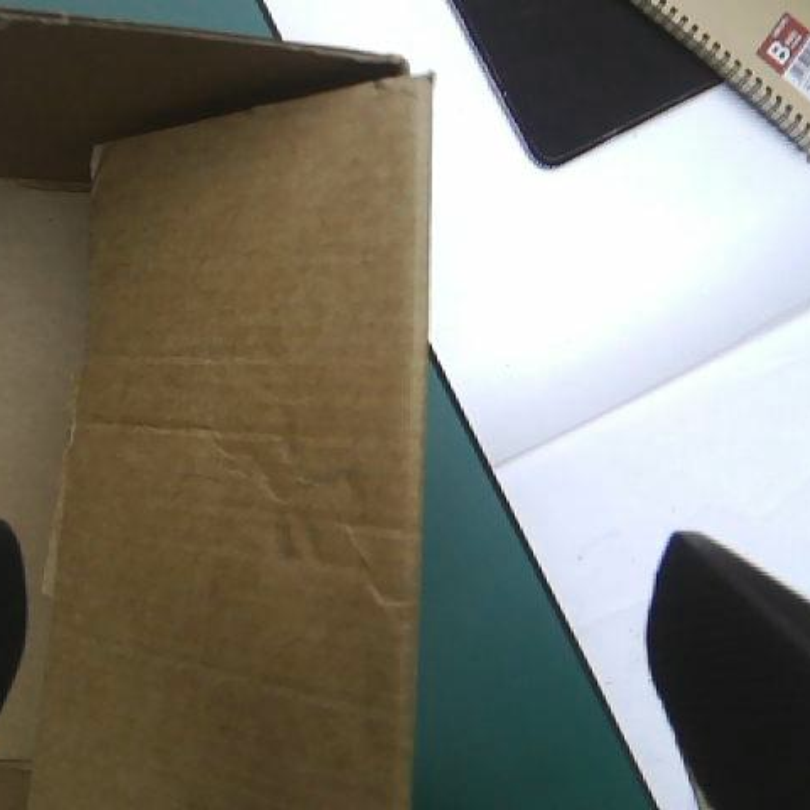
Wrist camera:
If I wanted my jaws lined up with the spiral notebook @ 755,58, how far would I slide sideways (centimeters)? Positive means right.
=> 21.9
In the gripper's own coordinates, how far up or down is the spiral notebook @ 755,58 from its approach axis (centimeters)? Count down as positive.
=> -6.8
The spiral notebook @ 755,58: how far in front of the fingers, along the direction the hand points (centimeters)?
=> 36.4
